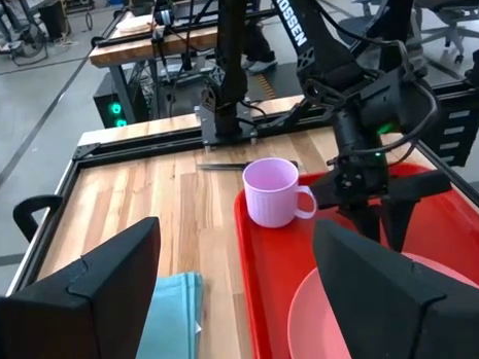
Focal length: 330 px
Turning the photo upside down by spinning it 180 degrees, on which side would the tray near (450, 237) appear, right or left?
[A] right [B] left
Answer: B
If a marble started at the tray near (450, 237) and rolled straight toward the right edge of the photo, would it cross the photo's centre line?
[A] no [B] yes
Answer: A
